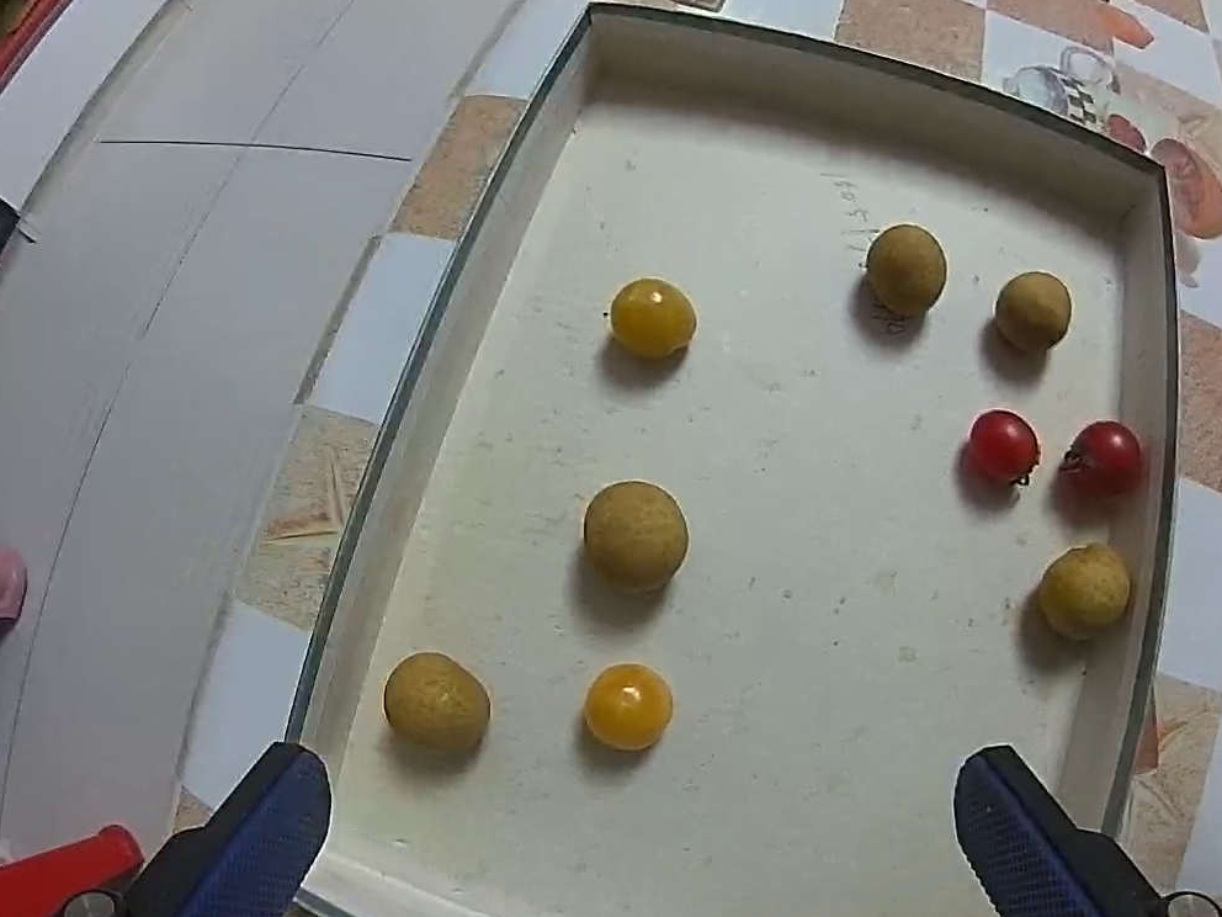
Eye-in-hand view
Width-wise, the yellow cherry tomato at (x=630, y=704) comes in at 0.021 m.
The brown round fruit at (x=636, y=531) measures 0.026 m across.
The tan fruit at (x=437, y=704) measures 0.027 m across.
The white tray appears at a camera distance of 0.189 m.
